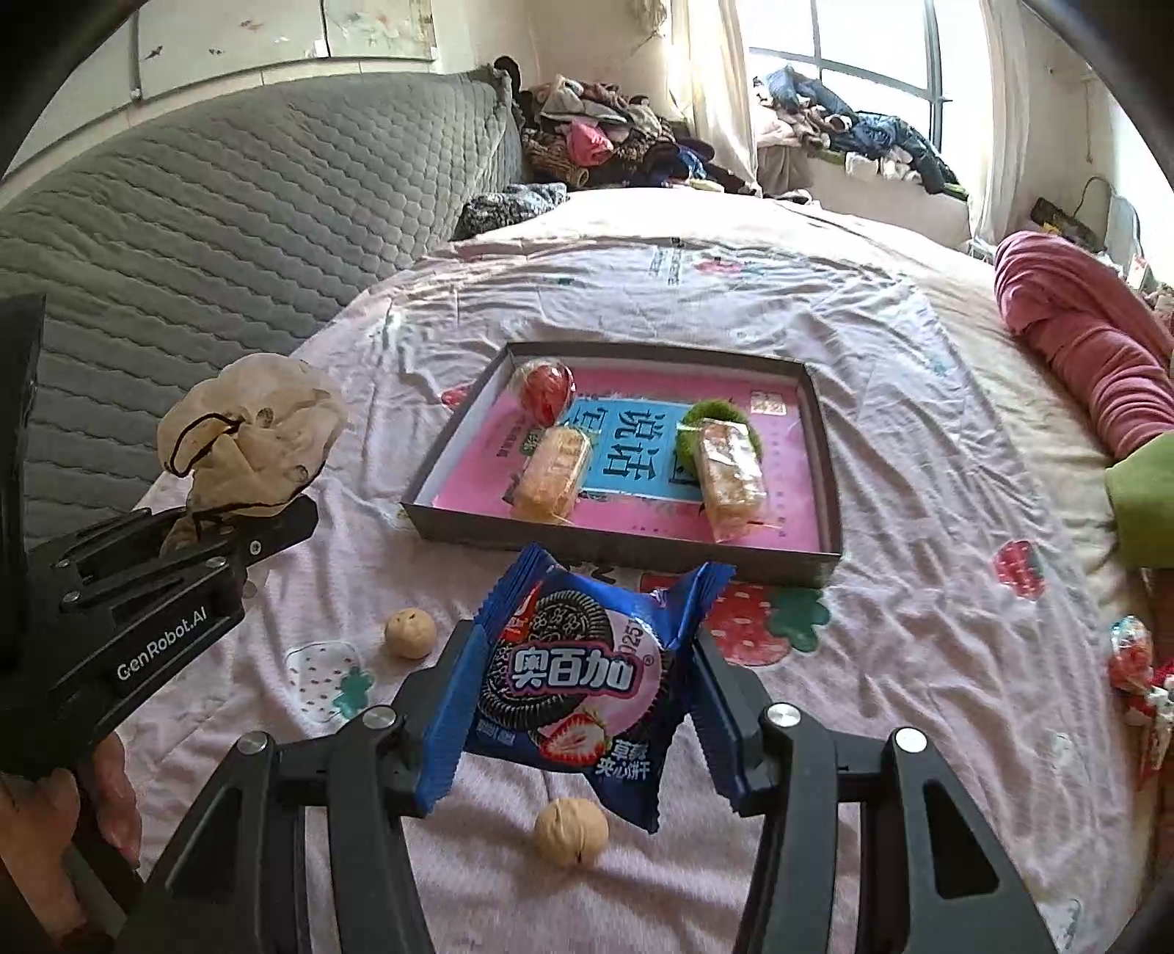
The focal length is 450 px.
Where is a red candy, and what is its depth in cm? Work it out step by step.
Position in the image: (544, 382)
Edge pixels: (519, 399), (573, 385)
Apparent size = √((573 - 519)² + (399 - 385)²) = 56 px
Actual size ≈ 4.6 cm
Distance = focal length · actual size / apparent size = 450 · 4.6 / 56 = 37.0 cm
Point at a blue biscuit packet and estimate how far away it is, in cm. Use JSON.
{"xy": [585, 674], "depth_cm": 10.1}
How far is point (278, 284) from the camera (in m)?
0.58
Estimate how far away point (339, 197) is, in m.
0.66
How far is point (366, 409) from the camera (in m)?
0.45
